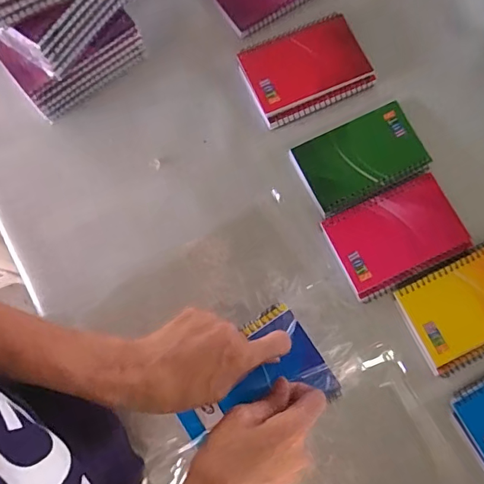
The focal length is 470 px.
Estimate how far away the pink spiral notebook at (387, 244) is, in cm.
47.8
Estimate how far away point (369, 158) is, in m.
0.498
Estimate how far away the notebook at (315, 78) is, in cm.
51.9
